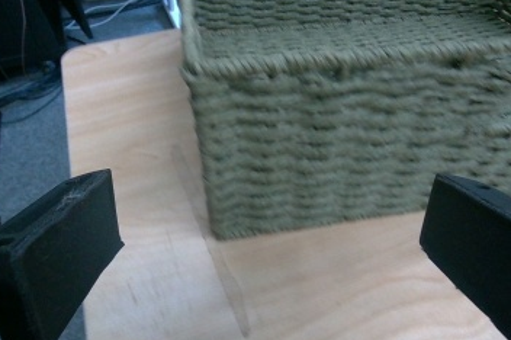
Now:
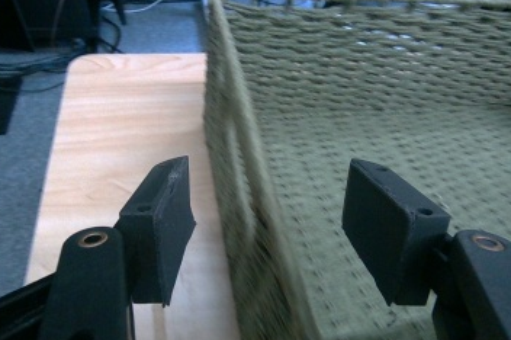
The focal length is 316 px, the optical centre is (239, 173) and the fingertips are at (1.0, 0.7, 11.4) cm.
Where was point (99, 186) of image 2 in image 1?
[125, 157]
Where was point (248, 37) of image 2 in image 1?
out of view
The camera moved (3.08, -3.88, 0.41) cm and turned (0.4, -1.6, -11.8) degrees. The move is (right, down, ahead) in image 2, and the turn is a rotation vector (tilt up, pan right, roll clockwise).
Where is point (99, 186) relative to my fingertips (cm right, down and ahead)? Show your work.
Same point in image 1: (125, 157)
Lens distortion: small
Without the rotation = (125, 157) rotated by (-0.4, 1.6, 11.8) degrees = (140, 137)
Parallax in y = 137 − 186 = -49 px
Pixels from centre = 137 − 173 = -36 px
Depth = (focal length × move down − pixels from centre × move ahead) / parallax = (316 × (-3.88) − (-36) × 0.41) / (-49) = (-1226.08 − (-14.76)) / (-49) = -1211.32 / (-49) = 24.7 cm
Right of the camera = (x − centre x) × depth / focal length = (99 − 239) × 24.7 / 316 = -10.9 cm
Down from the camera = (y − centre y) × depth / focal length = (186 − 173) × 24.7 / 316 = 1.0 cm
From the fingertips = (right, down, depth) − fingertips = (-10.9, 1.0, 24.7) − (1.0, 0.7, 11.4) = (-11.9, 0.3, 13.3) cm
Is that point where the fingertips would close? no
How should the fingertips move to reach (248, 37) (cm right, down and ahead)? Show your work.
Same point in image 1: out of view, so can't triangulate
Estimated depth ≈ 25.6 cm
Right of the camera = (x − centre x) × depth / focal length = (248 − 239) × 25.6 / 316 = 0.7 cm
Down from the camera = (y − centre y) × depth / focal length = (37 − 173) × 25.6 / 316 = -11.0 cm
From the fingertips = (right, down, depth) − fingertips = (0.7, -11.0, 25.6) − (1.0, 0.7, 11.4) = (-0.3, -11.7, 14.2) cm
Is that point where the fingertips would close? no
